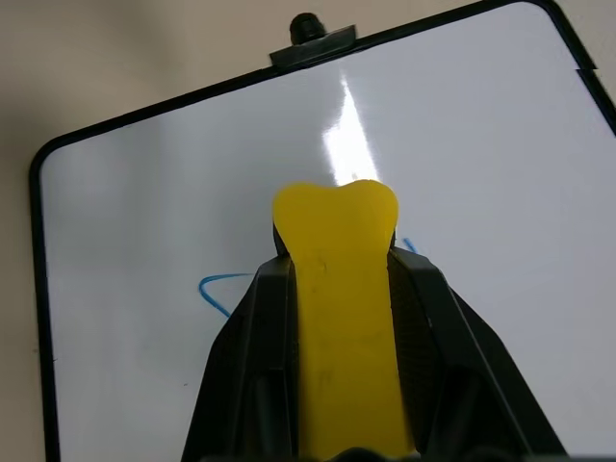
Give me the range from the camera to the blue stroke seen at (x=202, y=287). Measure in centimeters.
~12.5 cm
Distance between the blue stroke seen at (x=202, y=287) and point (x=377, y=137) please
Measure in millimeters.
~78 mm
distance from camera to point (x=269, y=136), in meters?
~0.134 m
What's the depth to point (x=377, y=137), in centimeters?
~13.0 cm
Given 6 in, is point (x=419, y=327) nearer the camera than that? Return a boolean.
true
